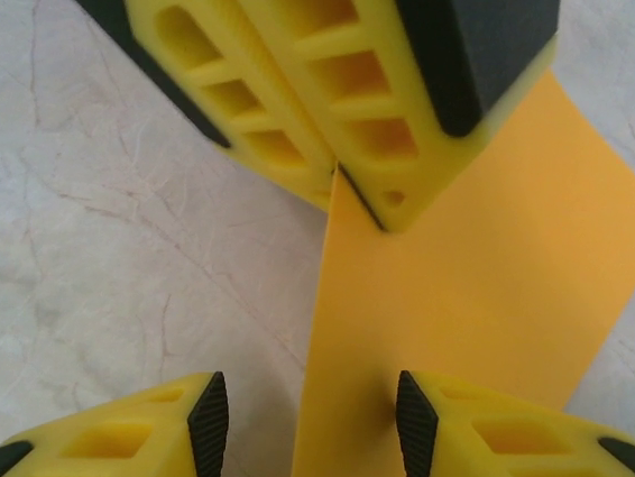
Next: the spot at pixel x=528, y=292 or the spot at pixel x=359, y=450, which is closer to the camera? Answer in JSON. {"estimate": "spot at pixel x=359, y=450"}
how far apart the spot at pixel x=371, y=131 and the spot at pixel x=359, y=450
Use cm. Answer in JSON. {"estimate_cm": 6.7}
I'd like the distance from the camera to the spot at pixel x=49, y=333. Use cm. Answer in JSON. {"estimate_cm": 10.9}
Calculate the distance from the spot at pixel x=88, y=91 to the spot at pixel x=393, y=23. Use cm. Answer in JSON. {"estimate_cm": 13.3}
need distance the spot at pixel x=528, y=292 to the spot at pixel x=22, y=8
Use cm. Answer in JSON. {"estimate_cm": 19.8}
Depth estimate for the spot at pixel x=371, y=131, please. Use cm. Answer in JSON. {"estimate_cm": 6.8}
